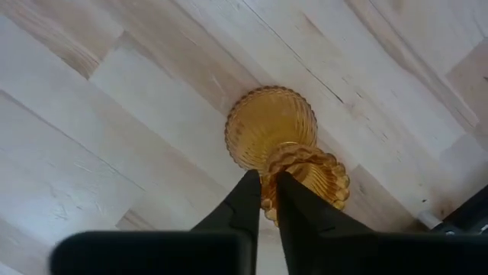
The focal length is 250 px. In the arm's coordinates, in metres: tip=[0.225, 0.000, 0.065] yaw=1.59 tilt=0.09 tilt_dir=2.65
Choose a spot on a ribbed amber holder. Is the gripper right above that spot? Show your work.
Ribbed amber holder: pixel (271, 121)
Going straight down, the gripper lands at: (256, 142)
Offset right in the picture ≈ 0.010 m
Offset up in the picture ≈ 0.014 m
Picture right, in the arm's axes = (cos(yaw), sin(yaw)) = (cos(1.59), sin(1.59)) = (-0.019, 1.000)
Picture up, in the arm's axes = (-sin(yaw), cos(yaw)) = (-1.000, -0.019)
Move = offset right × picture right + offset up × picture up = 0.010 × (-0.019, 1.000) + 0.014 × (-1.000, -0.019) = (-0.014, 0.010) m
Goal = tip + move = (0.225, 0.000) + (-0.014, 0.010) = (0.211, 0.010) m
Length of the move = √((-0.014)² + 0.010²) = 0.017 m
Lined up (within 0.02 m)? 0.017 < 0.02, so yes
